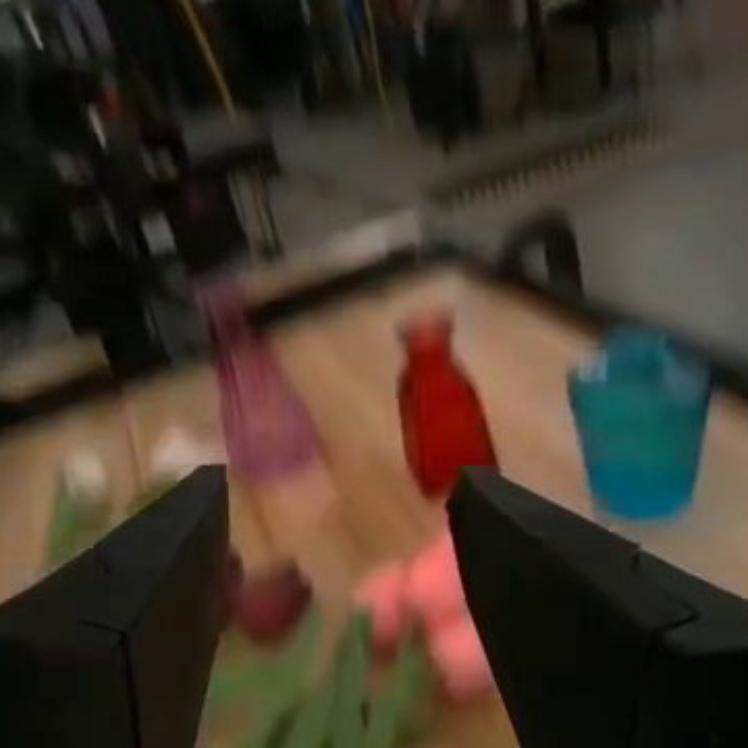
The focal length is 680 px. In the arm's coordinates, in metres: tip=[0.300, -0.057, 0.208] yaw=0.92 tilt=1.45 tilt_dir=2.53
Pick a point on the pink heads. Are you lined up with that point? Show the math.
Pink heads: pixel (435, 580)
Where the gripper would land, going straight down: below the picture
Gap right in the picture ≈ 0.010 m
Gap up in the picture ≈ 0.165 m
Picture right, in the arm's axes = (cos(yaw), sin(yaw)) = (cos(0.92), sin(0.92)) = (0.606, 0.796)
Picture up, in the arm's axes = (-sin(yaw), cos(yaw)) = (-0.796, 0.606)
Move = gap right · picture right + gap up · picture up = 0.010 · (0.606, 0.796) + 0.165 · (-0.796, 0.606) = (-0.125, 0.108) m
Target = tip + move = (0.300, -0.057) + (-0.125, 0.108) = (0.175, 0.051) m
Distance to move = √((-0.125)² + 0.108²) = 0.165 m
Lined up (within 0.02 m)? 0.165 ≥ 0.02, so no
